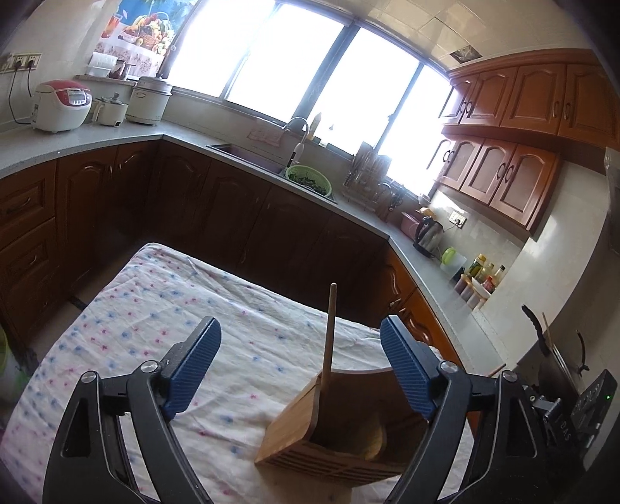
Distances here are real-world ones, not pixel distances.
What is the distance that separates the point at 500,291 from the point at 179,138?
70.64 inches

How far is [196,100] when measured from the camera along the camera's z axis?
150.5 cm

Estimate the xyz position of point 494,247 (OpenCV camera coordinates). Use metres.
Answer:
(1.173, -0.043, 1.074)

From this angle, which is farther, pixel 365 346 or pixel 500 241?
pixel 500 241

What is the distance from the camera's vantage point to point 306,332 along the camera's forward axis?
0.43m

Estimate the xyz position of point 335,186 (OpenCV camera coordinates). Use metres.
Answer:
(0.270, -0.494, 1.688)

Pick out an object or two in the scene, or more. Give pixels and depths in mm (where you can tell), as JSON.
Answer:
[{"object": "kettle", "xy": [428, 237], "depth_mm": 1367}, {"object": "cloth-covered table", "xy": [155, 318], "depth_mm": 303}, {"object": "wooden utensil holder", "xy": [306, 423], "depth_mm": 155}, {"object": "grey counter", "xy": [426, 271]}, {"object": "thin wooden stick", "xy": [329, 333]}, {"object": "green colander", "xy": [309, 182]}]

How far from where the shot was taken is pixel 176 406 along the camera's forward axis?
6.4 cm

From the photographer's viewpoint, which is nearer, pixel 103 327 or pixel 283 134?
pixel 103 327

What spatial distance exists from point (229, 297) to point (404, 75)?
7.170ft

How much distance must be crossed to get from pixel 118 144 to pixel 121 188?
10.45 inches

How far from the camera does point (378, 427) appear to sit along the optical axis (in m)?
0.17

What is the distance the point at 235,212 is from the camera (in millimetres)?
1292

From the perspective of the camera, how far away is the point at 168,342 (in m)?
0.28

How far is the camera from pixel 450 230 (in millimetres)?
1538

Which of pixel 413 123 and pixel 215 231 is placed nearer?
pixel 215 231

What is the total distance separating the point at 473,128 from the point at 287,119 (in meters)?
1.40

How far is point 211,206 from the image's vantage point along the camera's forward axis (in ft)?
4.20
